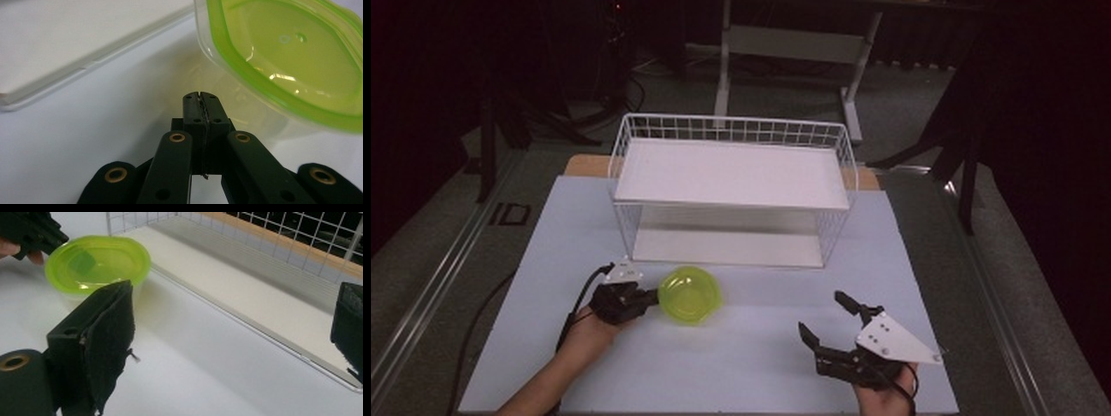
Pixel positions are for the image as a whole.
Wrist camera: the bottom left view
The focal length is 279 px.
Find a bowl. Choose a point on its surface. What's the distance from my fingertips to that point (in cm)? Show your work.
Where the fingertips would meet: at (227, 301), depth ~ 11.2 cm
Bowl: at (97, 263), depth ~ 32.7 cm
Ahead = object depth - fingertip depth = 32.7 - 11.2 = 21.5 cm
Right of the fingertips ~ -13.5 cm
Down from the fingertips ~ -3.3 cm
Distance = sqrt(ahead**2 + right**2 + down**2) = sqrt(21.5**2 + (-13.5)**2 + (-3.3)**2) = 25.6 cm
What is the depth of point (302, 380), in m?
0.27
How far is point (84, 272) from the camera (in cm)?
31.3
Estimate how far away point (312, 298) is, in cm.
36.6
